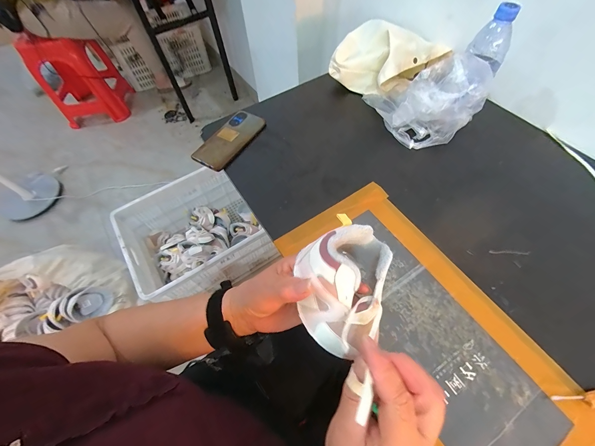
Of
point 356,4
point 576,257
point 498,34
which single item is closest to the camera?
point 576,257

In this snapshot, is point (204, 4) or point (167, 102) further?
point (167, 102)

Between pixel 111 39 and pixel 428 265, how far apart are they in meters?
2.221

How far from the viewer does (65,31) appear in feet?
4.817

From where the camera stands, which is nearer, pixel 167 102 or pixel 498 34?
pixel 498 34

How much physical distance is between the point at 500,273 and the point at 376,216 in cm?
19.8

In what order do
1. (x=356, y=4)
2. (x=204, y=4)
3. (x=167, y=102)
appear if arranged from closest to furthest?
(x=356, y=4), (x=204, y=4), (x=167, y=102)

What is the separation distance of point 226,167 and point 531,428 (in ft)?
1.921

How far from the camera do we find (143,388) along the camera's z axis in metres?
0.240

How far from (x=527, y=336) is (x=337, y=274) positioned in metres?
0.310

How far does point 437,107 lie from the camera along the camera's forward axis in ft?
1.503

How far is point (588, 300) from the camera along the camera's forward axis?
1.184 feet

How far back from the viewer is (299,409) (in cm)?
39.8

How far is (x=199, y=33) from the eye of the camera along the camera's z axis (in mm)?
1739

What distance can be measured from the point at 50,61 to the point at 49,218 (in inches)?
34.65

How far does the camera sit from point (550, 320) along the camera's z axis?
349 millimetres

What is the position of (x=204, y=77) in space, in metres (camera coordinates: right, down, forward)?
(-0.710, -1.112, 1.991)

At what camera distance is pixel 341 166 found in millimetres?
507

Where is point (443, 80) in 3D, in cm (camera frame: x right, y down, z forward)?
(24.2, -23.6, 43.1)

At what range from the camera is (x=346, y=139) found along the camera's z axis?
1.790 ft

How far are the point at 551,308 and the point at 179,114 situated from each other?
1.988 meters

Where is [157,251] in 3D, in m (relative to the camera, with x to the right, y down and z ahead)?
(-0.607, 0.124, 1.127)

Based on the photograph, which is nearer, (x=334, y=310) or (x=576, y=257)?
(x=334, y=310)
